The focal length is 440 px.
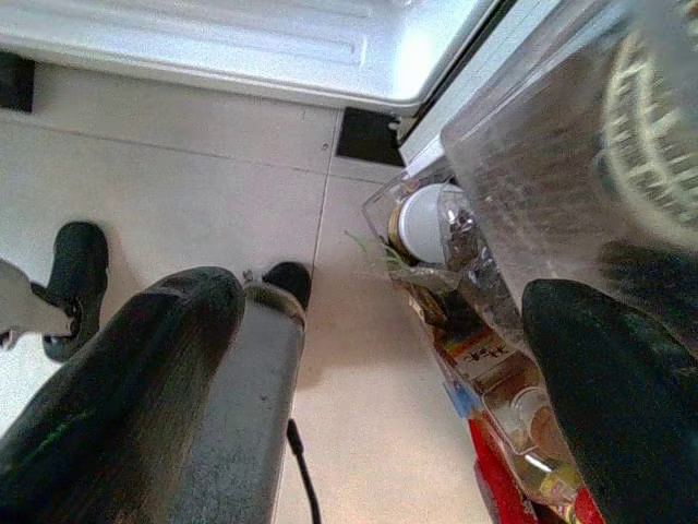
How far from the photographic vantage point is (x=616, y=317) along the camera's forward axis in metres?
0.07

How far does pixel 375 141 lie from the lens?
62.1cm

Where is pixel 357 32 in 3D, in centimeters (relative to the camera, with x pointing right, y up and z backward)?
(1.0, 26.8, -52.6)

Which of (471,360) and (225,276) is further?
(471,360)

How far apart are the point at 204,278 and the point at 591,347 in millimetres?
71

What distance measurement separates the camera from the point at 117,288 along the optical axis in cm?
62.6

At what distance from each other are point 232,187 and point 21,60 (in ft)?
1.00

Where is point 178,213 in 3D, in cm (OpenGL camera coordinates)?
(-24.2, 6.2, -62.6)

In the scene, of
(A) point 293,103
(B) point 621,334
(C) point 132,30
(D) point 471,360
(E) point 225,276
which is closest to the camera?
(B) point 621,334

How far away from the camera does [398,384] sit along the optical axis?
657mm

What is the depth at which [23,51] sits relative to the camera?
553mm

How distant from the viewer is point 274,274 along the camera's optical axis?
622mm

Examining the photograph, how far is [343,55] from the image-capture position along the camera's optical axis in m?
0.53

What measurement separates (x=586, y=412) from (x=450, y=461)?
0.66m

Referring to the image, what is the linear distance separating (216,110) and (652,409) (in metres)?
0.64

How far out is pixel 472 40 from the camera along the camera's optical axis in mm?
387

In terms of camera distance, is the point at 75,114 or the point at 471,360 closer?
the point at 471,360

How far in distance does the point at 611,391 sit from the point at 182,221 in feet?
2.06

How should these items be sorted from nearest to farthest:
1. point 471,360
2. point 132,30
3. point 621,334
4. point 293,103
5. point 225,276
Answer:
point 621,334, point 225,276, point 471,360, point 132,30, point 293,103

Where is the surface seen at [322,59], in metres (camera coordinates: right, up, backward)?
(-0.032, 0.237, -0.531)

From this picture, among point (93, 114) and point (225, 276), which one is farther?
point (93, 114)

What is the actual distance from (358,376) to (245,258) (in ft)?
0.78

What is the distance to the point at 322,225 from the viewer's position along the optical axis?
0.64m
